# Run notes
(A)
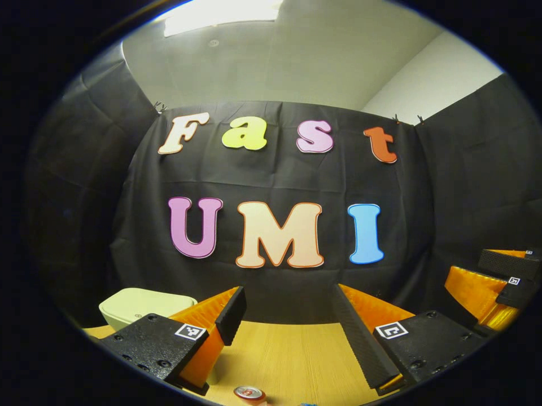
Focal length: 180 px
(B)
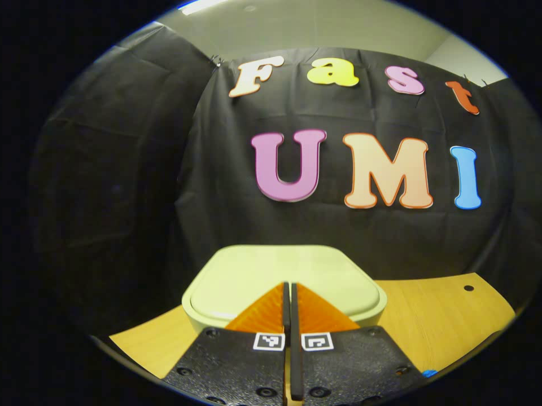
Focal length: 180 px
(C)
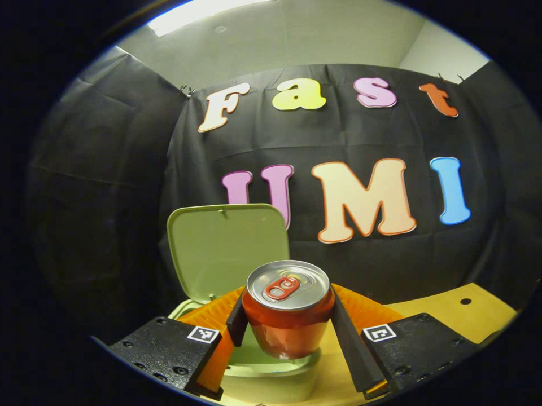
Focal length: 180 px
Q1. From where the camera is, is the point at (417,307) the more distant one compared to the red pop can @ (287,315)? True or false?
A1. True

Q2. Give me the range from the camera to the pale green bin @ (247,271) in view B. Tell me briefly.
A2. 18.6 centimetres, roughly.

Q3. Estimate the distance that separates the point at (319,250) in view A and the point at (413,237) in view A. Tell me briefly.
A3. 41.6 centimetres

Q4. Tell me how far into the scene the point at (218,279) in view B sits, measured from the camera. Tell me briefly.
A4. 16.3 centimetres, roughly.

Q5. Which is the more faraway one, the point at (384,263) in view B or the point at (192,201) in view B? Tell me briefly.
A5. Probably the point at (192,201) in view B.

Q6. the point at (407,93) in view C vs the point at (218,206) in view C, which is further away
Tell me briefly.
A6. It would be the point at (407,93) in view C.

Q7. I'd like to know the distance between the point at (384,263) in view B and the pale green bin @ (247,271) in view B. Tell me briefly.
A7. About 59.3 centimetres, straight-line.

